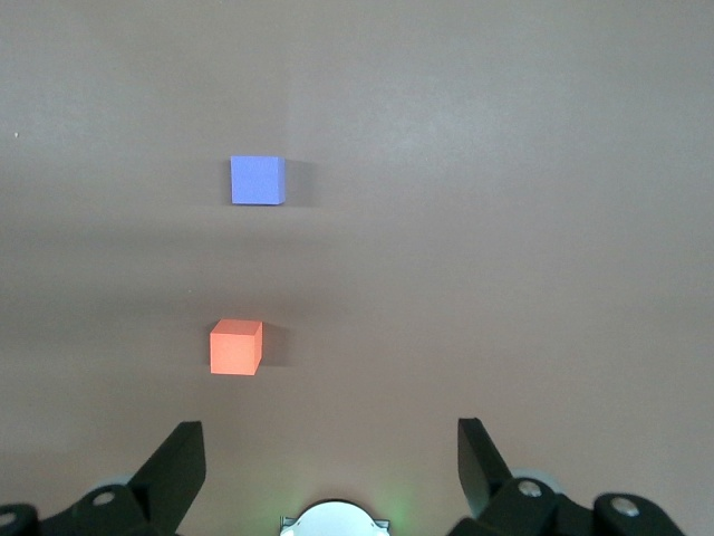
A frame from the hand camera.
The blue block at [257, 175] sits 44.3 cm from the gripper's fingertips.
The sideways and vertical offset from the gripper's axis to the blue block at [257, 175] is 11.6 cm left and 13.4 cm up.
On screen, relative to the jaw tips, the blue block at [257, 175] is higher.
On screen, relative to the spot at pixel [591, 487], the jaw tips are higher.
